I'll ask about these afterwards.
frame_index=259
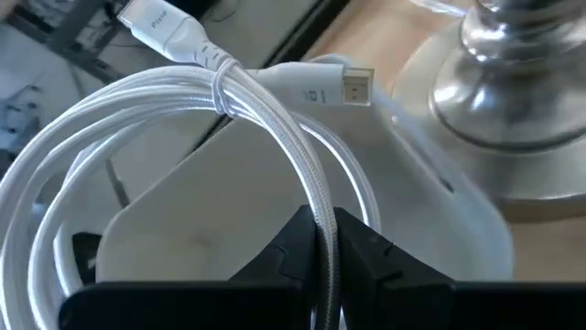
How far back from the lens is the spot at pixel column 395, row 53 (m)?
About 0.254 metres from the camera.
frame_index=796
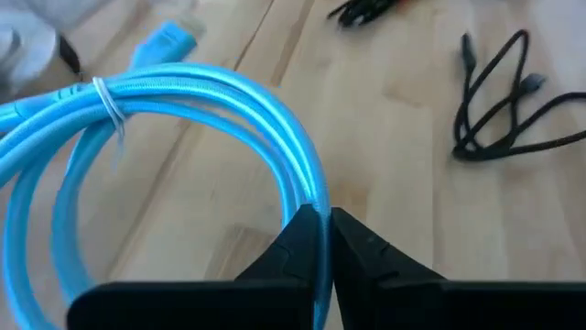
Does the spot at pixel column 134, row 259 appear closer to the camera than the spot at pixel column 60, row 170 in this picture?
yep
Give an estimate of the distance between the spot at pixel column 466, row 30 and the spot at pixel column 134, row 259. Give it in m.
The distance is about 0.383 metres.
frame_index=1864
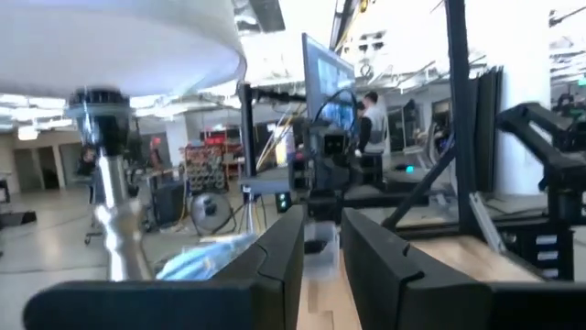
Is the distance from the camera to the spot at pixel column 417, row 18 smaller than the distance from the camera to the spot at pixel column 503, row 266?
nope
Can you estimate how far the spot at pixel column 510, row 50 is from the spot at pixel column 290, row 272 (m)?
roughly 4.037 metres
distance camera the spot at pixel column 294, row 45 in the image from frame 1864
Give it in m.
Depth: 4.425 metres.
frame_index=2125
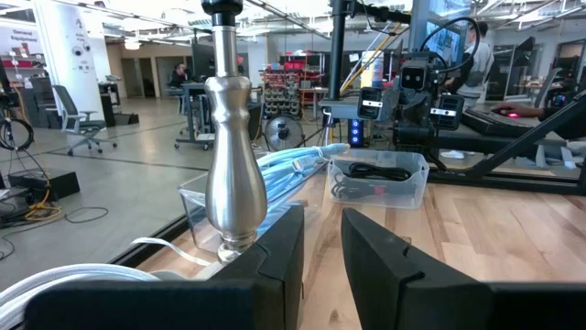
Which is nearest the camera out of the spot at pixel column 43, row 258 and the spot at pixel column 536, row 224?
the spot at pixel column 536, row 224
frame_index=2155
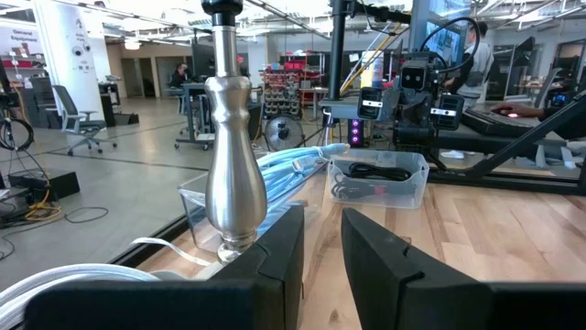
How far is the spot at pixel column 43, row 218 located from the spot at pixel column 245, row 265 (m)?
roughly 2.927 metres
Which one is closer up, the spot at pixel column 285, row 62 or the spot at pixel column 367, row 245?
The spot at pixel column 367, row 245 sits closer.
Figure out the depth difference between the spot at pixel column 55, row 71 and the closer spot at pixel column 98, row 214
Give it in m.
The spot at pixel column 55, row 71 is farther by 1.424 metres.
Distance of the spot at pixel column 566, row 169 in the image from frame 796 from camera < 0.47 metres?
yep
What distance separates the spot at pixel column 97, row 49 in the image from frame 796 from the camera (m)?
Close to 0.279 metres.
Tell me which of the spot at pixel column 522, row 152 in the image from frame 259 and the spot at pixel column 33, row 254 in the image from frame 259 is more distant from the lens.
The spot at pixel column 522, row 152 in the image from frame 259.
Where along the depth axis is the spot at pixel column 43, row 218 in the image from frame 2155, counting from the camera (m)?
Maybe 2.244 metres.
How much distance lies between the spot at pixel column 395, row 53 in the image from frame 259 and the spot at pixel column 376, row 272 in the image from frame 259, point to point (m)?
Roughly 0.237 metres.
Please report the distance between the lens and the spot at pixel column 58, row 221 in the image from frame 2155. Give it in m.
Approximately 2.183 metres.
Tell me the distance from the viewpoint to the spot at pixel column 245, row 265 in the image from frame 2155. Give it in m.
Approximately 0.065 metres.
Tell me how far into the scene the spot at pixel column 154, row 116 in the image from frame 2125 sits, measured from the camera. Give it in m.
Roughly 4.917 metres from the viewpoint.
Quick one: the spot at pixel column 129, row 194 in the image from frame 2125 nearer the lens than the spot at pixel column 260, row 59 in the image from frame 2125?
yep
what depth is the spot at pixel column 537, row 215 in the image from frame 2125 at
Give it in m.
0.412 metres or so.
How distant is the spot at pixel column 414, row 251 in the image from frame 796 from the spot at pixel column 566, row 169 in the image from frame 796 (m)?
~0.153 metres
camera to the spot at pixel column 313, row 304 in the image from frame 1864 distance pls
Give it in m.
Depth: 0.454 metres.
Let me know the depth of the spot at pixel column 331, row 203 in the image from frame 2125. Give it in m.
I'd say 0.497 metres.
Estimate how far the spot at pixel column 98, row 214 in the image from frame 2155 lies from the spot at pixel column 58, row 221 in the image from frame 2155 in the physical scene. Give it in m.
About 0.270 metres.
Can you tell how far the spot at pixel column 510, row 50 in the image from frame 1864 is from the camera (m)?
Looks like 3.131 metres.
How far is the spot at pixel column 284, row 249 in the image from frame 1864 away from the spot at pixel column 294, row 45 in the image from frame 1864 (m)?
Close to 4.733 metres.
